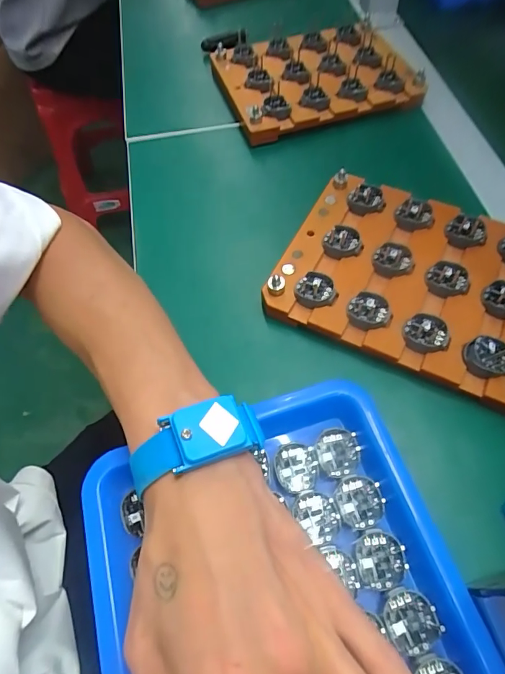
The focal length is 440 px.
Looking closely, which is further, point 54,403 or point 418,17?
point 54,403

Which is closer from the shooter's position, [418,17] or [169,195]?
[169,195]

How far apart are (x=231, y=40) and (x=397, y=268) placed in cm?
37.8

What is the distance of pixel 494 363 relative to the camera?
0.886 ft

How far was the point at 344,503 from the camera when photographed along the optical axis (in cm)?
24.5

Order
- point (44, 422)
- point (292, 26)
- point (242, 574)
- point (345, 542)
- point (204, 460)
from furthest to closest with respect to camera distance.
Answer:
point (44, 422), point (292, 26), point (345, 542), point (204, 460), point (242, 574)

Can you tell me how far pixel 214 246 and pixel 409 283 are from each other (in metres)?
0.207

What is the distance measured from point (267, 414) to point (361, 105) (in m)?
0.340

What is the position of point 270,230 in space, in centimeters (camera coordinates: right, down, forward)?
(1.8, -10.7, 44.2)

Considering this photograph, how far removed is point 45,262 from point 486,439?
0.307 meters

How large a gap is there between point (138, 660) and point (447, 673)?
14.3 centimetres

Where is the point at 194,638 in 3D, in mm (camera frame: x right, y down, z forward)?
(-21, 111, 161)

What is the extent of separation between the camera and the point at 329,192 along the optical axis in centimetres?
36.5

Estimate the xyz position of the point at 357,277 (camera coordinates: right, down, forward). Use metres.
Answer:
(0.077, -0.044, 0.322)

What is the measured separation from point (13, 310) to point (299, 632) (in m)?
1.238

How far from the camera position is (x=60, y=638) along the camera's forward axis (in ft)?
1.179

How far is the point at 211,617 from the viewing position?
0.530 feet

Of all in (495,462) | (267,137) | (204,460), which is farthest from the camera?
(267,137)

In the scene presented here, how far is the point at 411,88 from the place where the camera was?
1.447 feet

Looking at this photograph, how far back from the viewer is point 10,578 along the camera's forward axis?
0.297 meters

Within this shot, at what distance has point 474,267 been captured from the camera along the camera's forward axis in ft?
1.047

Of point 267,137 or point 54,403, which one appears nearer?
point 267,137

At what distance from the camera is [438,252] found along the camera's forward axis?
0.332m
